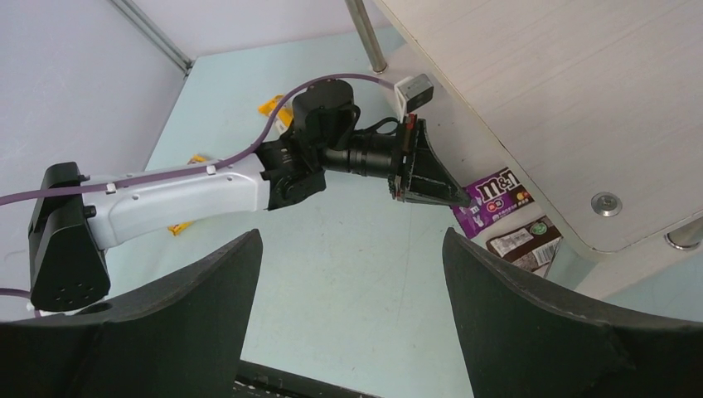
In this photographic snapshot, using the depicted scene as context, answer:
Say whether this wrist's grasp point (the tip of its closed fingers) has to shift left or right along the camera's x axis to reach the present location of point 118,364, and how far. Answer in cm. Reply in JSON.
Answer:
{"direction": "left", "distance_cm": 3.7}

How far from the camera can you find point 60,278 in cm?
33.2

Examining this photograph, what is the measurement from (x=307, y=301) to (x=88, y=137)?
26.11 inches

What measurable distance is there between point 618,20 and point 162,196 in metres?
0.397

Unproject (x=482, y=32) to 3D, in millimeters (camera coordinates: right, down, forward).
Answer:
(83, -108, 230)

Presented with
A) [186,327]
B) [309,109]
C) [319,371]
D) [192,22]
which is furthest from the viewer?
[192,22]

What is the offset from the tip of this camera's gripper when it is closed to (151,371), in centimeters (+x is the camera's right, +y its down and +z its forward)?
(-3.7, 1.6, -8.3)

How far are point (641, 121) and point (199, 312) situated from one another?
208 millimetres

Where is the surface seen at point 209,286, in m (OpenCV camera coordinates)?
(-0.038, 0.023, 0.093)

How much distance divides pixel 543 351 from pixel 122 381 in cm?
7.9

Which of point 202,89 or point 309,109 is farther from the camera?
point 202,89

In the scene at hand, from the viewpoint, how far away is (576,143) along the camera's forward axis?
180 mm

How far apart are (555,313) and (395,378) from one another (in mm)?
469

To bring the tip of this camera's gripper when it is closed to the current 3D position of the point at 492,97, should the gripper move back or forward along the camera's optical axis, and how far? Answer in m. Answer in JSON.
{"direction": "forward", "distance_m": 0.059}

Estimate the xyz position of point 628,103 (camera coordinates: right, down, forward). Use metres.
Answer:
(0.139, -0.048, 0.179)

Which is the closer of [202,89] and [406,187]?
[406,187]

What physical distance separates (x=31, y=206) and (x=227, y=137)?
412 mm

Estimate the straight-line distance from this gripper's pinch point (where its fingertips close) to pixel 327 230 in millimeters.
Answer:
470

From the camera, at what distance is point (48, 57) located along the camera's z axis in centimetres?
73.5

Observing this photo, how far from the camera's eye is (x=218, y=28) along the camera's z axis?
88.7 centimetres

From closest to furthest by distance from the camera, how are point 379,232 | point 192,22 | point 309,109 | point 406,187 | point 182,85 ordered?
point 309,109 → point 406,187 → point 379,232 → point 192,22 → point 182,85

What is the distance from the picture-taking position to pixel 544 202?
17.8cm

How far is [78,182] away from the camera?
34.3 cm

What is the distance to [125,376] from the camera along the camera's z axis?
0.060m

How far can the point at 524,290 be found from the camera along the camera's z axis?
86 millimetres

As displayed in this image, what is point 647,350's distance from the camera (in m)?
0.049

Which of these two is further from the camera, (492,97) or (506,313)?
(492,97)
